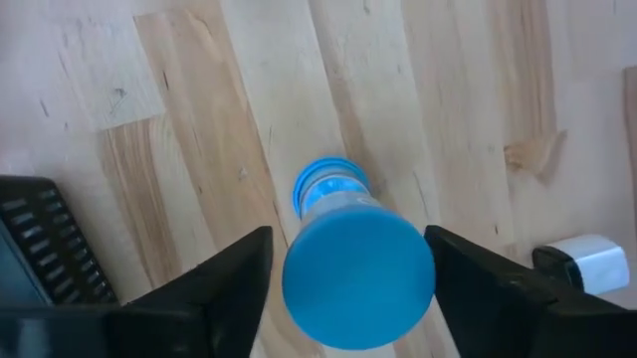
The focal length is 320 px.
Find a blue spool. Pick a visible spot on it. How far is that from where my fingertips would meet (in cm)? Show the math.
Where the fingertips would meet: pixel (351, 238), depth ≈ 11.0 cm
Blue spool: pixel (359, 274), depth ≈ 8.9 cm
Forward = object depth - fingertip depth = 8.9 - 11.0 = -2.1 cm
Right of the fingertips ≈ 0.0 cm
Down from the fingertips ≈ 0.7 cm
Distance = √(forward² + right² + down²) = √((-2.1)² + 0.0² + 0.7²) = 2.2 cm
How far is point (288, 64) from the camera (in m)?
0.17
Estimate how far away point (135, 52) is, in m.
0.16
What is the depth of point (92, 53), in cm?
16.0
